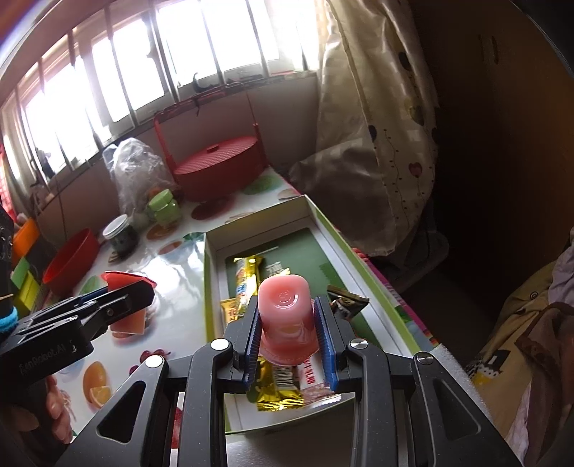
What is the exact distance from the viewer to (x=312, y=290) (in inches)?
8.54

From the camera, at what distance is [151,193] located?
43.0 cm

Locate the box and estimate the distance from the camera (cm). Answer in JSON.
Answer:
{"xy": [210, 287], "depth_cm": 22.2}

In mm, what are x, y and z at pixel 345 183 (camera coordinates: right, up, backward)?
(157, 161, -559)

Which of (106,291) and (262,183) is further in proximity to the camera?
(262,183)

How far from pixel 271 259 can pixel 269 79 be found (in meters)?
0.579

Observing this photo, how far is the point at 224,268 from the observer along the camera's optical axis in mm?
270

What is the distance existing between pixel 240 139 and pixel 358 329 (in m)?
0.489

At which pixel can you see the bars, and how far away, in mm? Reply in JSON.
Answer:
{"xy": [248, 277], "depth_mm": 207}

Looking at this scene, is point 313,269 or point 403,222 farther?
point 403,222

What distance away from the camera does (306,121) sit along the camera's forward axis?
63.2 centimetres

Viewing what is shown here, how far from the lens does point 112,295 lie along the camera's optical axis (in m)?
0.104

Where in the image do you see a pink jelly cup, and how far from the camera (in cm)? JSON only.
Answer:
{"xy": [285, 302], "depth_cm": 9.7}

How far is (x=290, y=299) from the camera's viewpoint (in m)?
0.097

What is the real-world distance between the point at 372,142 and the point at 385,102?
11.7 centimetres

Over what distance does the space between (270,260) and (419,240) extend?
518 mm

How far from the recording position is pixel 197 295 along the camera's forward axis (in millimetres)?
250

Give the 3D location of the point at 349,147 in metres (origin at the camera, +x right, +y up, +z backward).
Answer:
(0.168, 0.257, -0.532)

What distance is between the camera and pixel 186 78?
48.7 cm

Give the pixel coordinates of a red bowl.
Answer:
(72,259)

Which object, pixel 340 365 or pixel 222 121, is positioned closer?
pixel 340 365
